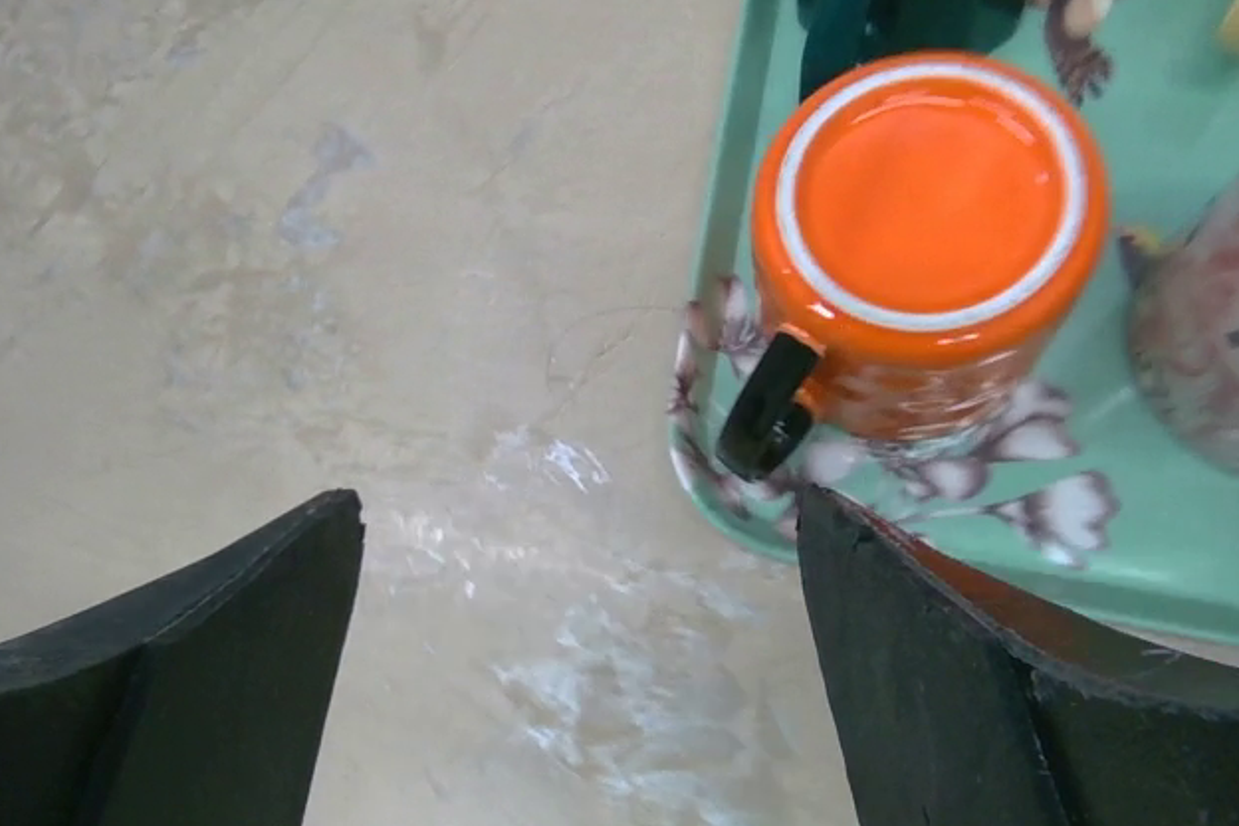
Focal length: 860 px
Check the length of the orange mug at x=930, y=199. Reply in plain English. The actual length of the orange mug at x=930, y=199 is close to 12.0 cm.
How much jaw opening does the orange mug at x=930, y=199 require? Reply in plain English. The orange mug at x=930, y=199 is approximately 7.5 cm in width.
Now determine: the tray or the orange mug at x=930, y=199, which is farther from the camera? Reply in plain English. Of the tray and the orange mug at x=930, y=199, the more distant from the viewpoint is the tray.
